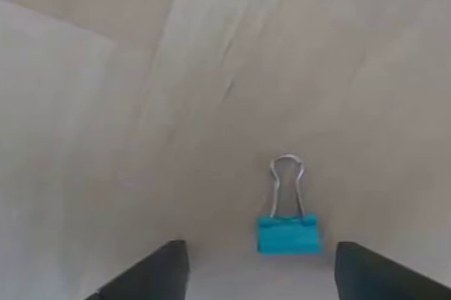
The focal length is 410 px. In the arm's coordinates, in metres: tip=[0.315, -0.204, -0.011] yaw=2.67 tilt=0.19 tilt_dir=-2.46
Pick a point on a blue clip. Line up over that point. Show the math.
Blue clip: pixel (288, 231)
Going straight down, the gripper lands at: (252, 261)
Offset right in the image ≈ 0.009 m
Offset up in the image ≈ 0.009 m
Image right, in the arm's axes = (cos(yaw), sin(yaw)) = (cos(2.67), sin(2.67)) = (-0.891, 0.454)
Image up, in the arm's axes = (-sin(yaw), cos(yaw)) = (-0.454, -0.891)
Move = offset right × image right + offset up × image up = 0.009 × (-0.891, 0.454) + 0.009 × (-0.454, -0.891) = (-0.012, -0.004) m
New position = tip + move = (0.315, -0.204) + (-0.012, -0.004) = (0.303, -0.208) m
Length of the move = √((-0.012)² + (-0.004)²) = 0.013 m
Lined up to begin with (within 0.02 m)? 0.013 < 0.02, so yes
